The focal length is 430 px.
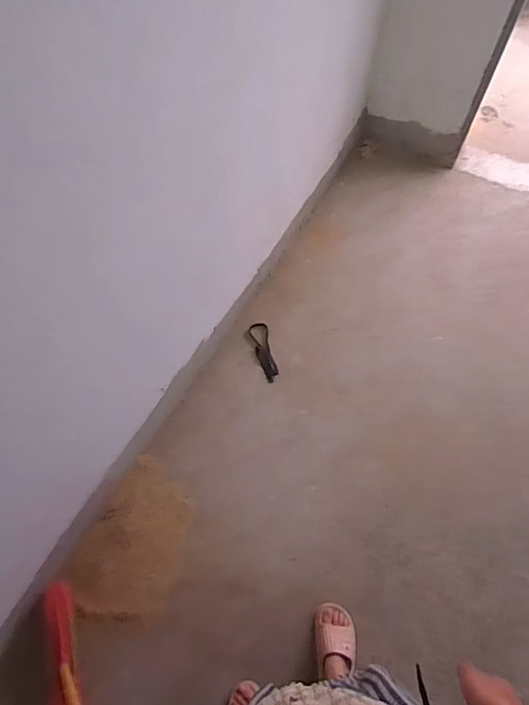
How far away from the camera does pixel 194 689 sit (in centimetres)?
129.4

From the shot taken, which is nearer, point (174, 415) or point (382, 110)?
point (174, 415)

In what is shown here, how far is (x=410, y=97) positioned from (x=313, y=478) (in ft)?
6.76

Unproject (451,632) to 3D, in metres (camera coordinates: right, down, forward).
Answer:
(0.560, 0.839, 1.302)

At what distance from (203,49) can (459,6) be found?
1.68m

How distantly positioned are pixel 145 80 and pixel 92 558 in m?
1.40

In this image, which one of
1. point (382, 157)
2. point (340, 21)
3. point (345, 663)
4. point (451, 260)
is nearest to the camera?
point (345, 663)

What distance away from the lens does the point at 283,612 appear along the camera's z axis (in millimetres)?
1360

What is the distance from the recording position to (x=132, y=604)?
4.650 feet

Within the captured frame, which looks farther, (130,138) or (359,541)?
(359,541)

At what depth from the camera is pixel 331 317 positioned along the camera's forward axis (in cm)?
201.1

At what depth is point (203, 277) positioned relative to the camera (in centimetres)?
149.8

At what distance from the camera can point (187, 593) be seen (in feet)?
4.73

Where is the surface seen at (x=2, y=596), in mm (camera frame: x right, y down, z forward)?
(-736, 685, 1219)

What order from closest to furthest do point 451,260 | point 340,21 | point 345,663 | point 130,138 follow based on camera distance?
point 130,138, point 345,663, point 340,21, point 451,260

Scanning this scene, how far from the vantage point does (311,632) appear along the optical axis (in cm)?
131.6

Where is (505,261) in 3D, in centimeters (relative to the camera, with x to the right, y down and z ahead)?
(115.3, -43.3, 207.7)

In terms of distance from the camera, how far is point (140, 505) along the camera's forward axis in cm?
156.1

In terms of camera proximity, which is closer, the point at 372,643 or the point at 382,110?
the point at 372,643

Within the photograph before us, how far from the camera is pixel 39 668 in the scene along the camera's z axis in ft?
4.07

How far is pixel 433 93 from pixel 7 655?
2969 millimetres

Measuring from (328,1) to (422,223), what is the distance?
1.22 metres

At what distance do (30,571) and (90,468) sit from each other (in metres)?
0.33
